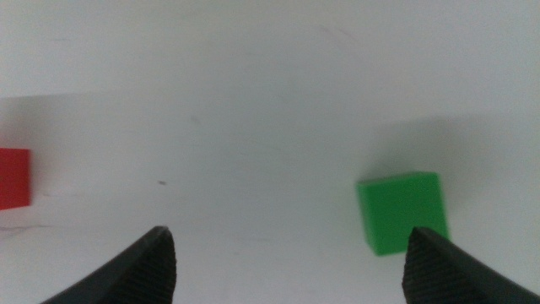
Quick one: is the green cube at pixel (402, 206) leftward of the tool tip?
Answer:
No.
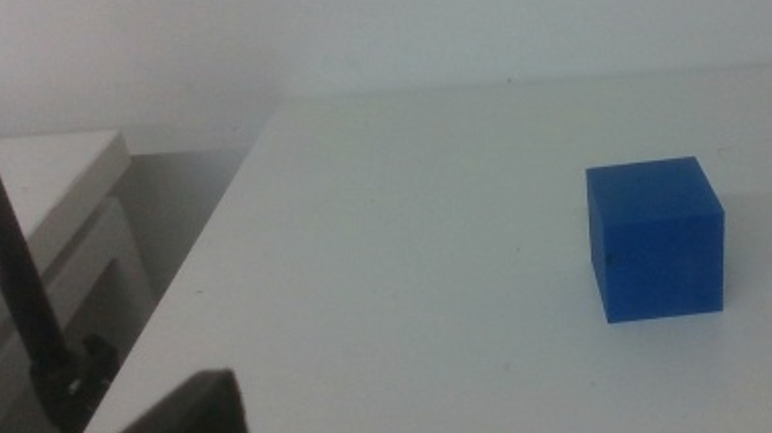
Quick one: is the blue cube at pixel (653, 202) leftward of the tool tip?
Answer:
No.
